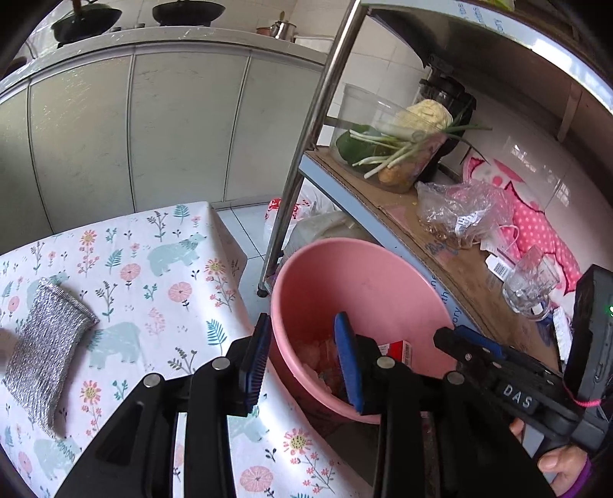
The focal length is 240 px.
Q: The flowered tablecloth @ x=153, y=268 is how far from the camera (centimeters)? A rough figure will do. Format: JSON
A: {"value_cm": 20}
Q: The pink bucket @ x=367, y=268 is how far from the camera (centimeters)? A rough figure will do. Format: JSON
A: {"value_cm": 33}
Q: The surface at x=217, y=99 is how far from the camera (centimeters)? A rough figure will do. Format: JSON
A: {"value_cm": 63}
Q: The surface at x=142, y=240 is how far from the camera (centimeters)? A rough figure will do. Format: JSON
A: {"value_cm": 21}
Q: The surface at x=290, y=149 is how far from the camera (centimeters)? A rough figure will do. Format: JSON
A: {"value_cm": 97}
